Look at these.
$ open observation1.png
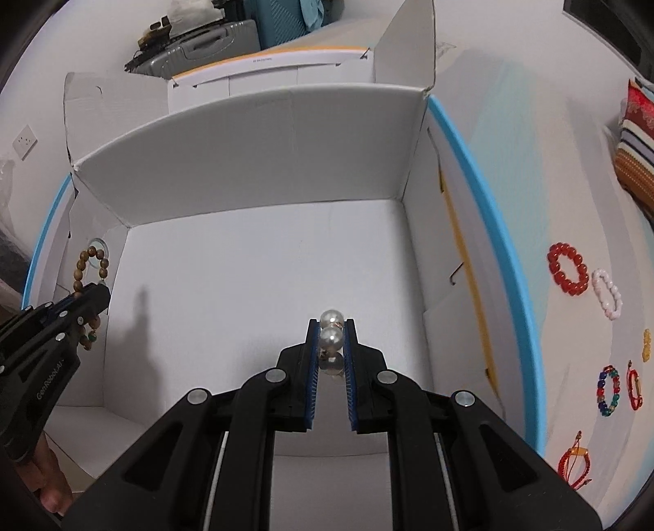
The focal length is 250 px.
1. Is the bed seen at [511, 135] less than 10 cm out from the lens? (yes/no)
No.
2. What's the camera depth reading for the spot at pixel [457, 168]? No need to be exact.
Looks like 11 cm.
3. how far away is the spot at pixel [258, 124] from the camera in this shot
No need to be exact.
Around 15 cm.
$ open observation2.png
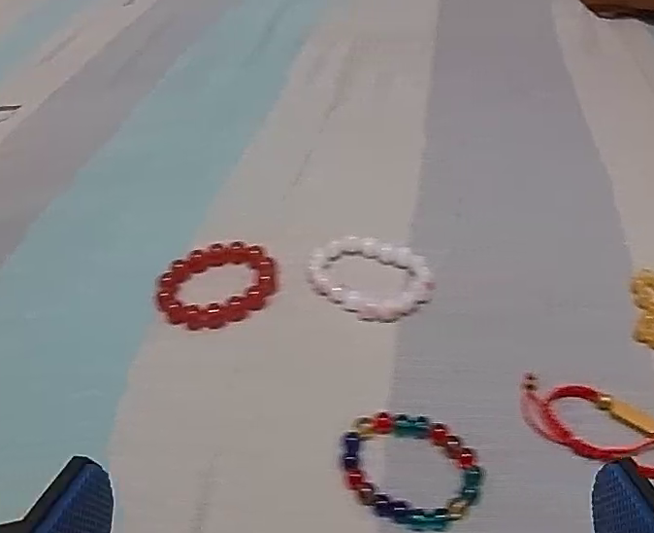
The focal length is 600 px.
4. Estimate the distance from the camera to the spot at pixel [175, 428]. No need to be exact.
Depth: 30 cm.
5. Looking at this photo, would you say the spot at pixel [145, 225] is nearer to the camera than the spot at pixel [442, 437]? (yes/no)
No.
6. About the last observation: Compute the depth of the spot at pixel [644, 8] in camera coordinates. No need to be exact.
Its depth is about 68 cm.
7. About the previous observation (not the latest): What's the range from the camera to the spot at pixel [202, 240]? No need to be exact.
About 23 cm.
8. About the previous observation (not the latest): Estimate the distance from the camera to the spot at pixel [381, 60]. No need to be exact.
That's 25 cm.
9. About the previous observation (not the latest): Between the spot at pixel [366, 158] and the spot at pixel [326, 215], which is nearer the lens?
The spot at pixel [366, 158], I think.
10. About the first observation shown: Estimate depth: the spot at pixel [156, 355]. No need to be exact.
I'd say 18 cm.
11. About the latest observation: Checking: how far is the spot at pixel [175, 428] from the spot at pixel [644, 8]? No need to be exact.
It comes to 77 cm.
